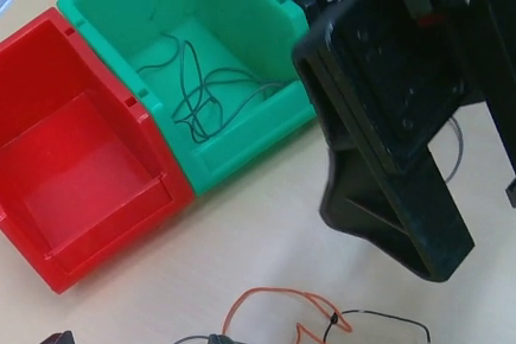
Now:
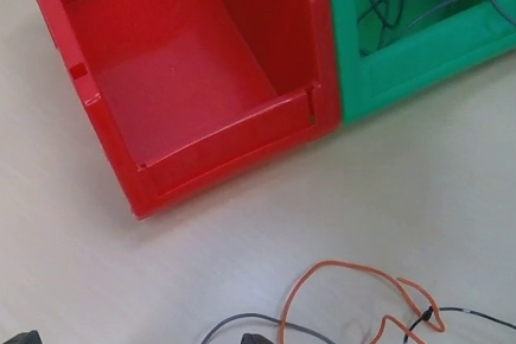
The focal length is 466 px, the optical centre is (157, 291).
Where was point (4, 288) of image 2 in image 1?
[9, 339]
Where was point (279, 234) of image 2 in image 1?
[215, 272]
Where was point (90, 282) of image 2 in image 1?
[73, 327]
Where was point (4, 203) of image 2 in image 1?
[6, 275]
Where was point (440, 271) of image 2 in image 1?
[344, 284]
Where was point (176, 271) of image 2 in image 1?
[138, 310]
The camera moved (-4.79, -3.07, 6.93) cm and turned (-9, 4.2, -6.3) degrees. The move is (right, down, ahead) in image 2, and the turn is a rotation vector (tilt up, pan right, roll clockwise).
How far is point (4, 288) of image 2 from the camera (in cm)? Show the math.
Same point in image 1: (9, 339)
Lens distortion: small
With the camera's turn undone = (9, 339) rotated by (9, -4.2, 6.3) degrees = (-30, 247)
Parallax in y = 247 - 288 = -41 px
Pixels from centre = 247 - 291 = -44 px
Depth = (focal length * move down - pixels from centre * move ahead) / parallax = (466 * (-3.07) - (-44) * 6.93) / (-41) = (-1430.62 - (-304.92)) / (-41) = -1125.7 / (-41) = 27.5 cm
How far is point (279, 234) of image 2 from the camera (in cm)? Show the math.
Same point in image 1: (215, 272)
Lens distortion: small
With the camera's turn undone = (215, 272) rotated by (9, -4.2, 6.3) degrees = (187, 203)
Parallax in x = 187 - 279 = -92 px
Pixels from centre = 187 - 157 = 30 px
Depth = (focal length * move right - pixels from centre * move ahead) / parallax = (466 * (-4.79) - 30 * 6.93) / (-92) = (-2232.14 - 207.9) / (-92) = -2440.04 / (-92) = 26.5 cm
